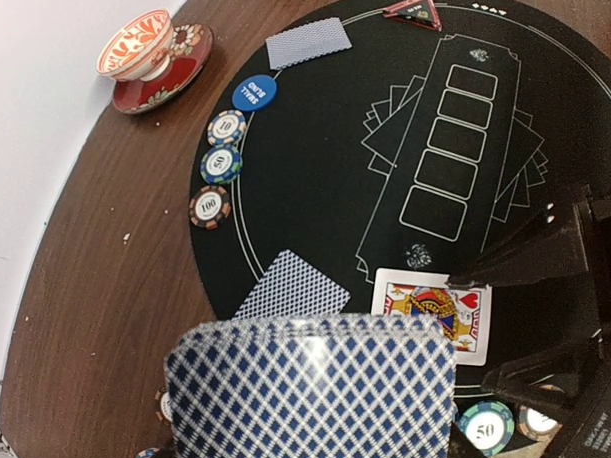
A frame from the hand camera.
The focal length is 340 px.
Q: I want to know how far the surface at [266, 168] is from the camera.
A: 29.0 cm
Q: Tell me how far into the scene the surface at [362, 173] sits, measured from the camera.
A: 26.5 cm
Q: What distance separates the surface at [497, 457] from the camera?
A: 16.9 cm
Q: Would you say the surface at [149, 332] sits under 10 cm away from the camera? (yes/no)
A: No
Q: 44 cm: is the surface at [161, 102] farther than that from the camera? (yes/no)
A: No
